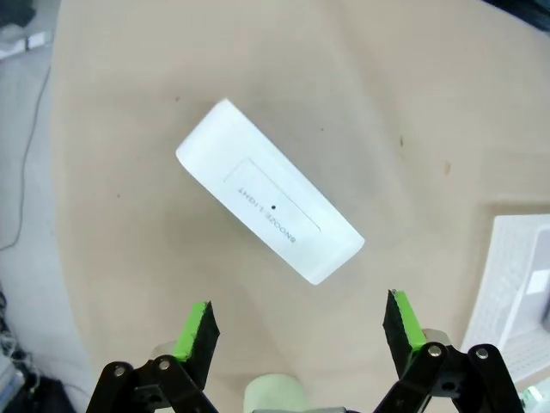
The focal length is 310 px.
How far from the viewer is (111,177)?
238 millimetres

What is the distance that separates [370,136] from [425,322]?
217 mm

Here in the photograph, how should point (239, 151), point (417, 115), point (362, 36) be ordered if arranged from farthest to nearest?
point (417, 115) > point (362, 36) > point (239, 151)

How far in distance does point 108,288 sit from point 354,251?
229 millimetres

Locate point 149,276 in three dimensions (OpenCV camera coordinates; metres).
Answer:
(-0.121, 0.050, 0.266)

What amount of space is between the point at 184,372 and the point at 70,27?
0.960 ft

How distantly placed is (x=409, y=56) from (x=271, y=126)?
0.142 metres

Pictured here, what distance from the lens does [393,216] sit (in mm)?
275

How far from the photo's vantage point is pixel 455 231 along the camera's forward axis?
0.945 feet

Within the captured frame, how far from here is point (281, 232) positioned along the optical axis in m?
0.193

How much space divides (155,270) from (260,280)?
0.320 feet

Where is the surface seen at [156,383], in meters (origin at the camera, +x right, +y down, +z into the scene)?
(-0.041, 0.053, 0.087)

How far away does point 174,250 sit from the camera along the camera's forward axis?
0.262 metres

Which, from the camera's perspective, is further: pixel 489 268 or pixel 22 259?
pixel 489 268

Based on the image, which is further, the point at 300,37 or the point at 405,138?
the point at 405,138

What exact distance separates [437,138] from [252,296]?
229 millimetres

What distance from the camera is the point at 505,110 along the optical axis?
0.258 m

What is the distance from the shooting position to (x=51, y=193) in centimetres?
23.4

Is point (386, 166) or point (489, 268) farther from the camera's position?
point (489, 268)

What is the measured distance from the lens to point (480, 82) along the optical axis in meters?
0.247

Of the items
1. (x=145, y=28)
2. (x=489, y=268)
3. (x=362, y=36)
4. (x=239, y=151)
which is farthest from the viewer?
(x=489, y=268)

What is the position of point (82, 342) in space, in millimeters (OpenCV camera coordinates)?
(-219, 133, 278)

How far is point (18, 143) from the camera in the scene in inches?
8.46
